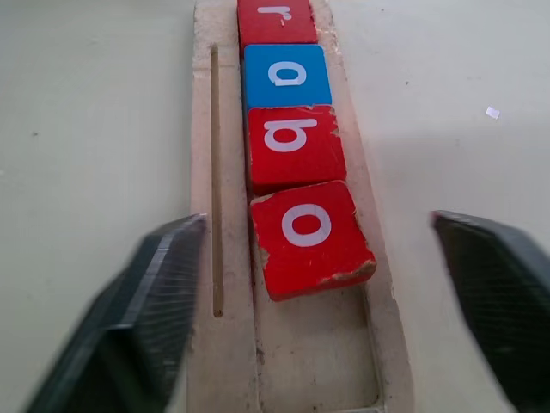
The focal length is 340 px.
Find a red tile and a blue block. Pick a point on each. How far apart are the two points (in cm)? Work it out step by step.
Red tile: at (314, 249), depth ≈ 9.1 cm
Blue block: at (295, 68), depth ≈ 12.2 cm
Gap in the image plane ≈ 6.2 cm
Depth gap = 12.2 - 9.1 = 3.1 cm
Distance = √(gap in the image plane² + depth gap²) = √(6.2² + 3.1²) = 6.9 cm
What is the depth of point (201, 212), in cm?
10.6
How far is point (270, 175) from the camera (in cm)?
10.3
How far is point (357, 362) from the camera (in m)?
0.091
